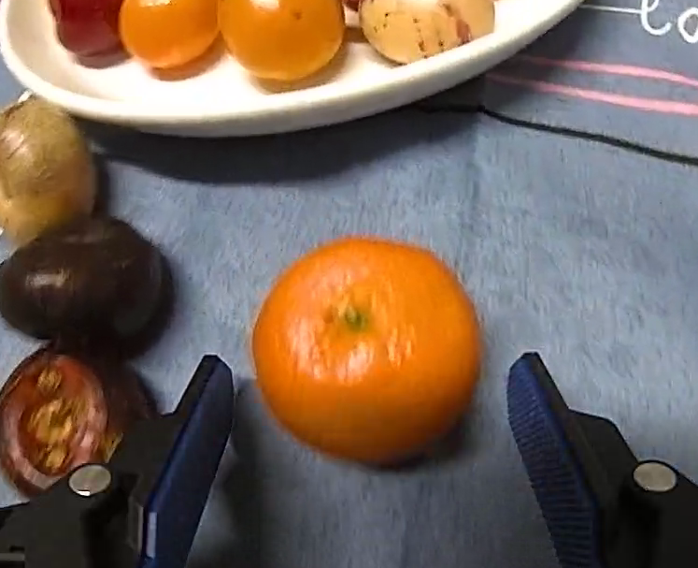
<question>is the spot at pixel (80, 427) nearer to camera compared to the spot at pixel (505, 237)</question>
<answer>Yes.</answer>
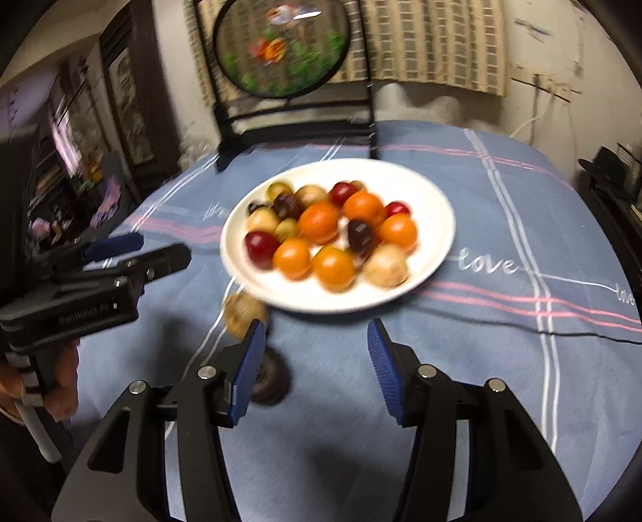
<question>is the spot at pixel (502, 138) nearer to camera compared to the spot at pixel (192, 132)</question>
<answer>Yes.</answer>
